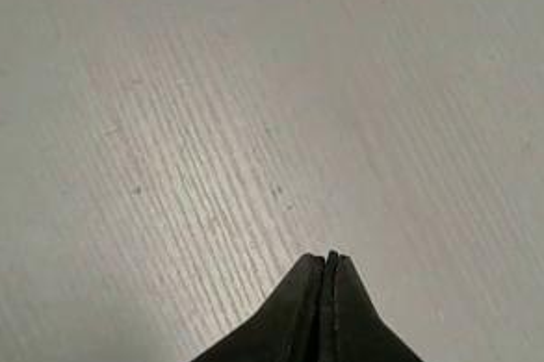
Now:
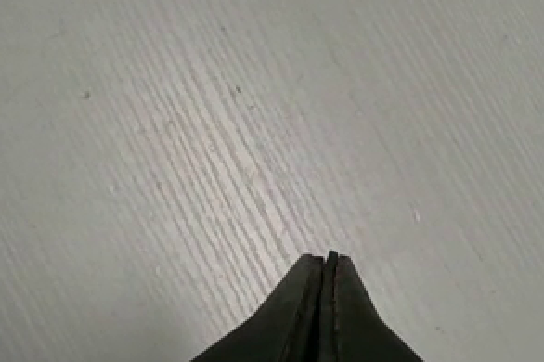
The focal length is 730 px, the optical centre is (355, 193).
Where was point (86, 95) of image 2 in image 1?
[136, 190]
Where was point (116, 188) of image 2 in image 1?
[160, 281]
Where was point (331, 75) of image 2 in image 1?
[365, 178]
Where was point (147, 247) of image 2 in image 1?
[187, 340]
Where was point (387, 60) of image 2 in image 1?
[418, 165]
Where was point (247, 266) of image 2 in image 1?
hidden
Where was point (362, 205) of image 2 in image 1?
[390, 304]
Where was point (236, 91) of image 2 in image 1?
[277, 191]
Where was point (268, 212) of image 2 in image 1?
hidden
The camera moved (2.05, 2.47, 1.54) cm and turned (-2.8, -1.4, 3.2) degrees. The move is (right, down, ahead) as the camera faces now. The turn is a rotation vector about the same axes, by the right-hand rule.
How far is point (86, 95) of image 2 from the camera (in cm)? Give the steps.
Match in image 1: (136, 190)
Lens distortion: small
Corrected for the turn = (136, 190) rotated by (2.8, 1.4, -3.2) degrees = (154, 166)
Parallax in y = 166 − 95 = 71 px
Pixels from centre = 166 − 193 = -27 px
Depth = (focal length × move down − pixels from centre × move ahead) / parallax = (730 × 2.47 − (-27) × 1.54) / 71 = (1803.1 − (-41.58)) / 71 = 1844.68 / 71 = 26.0 cm
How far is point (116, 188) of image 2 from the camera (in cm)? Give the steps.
Match in image 1: (160, 281)
Lens distortion: small
Corrected for the turn = (160, 281) rotated by (2.8, 1.4, -3.2) degrees = (184, 255)
Parallax in x = 184 − 116 = 68 px
Pixels from centre = 184 − 355 = -171 px
Depth = (focal length × move right − pixels from centre × move ahead) / parallax = (730 × 2.05 − (-171) × 1.54) / 68 = (1496.5 − (-263.34)) / 68 = 1759.84 / 68 = 25.9 cm
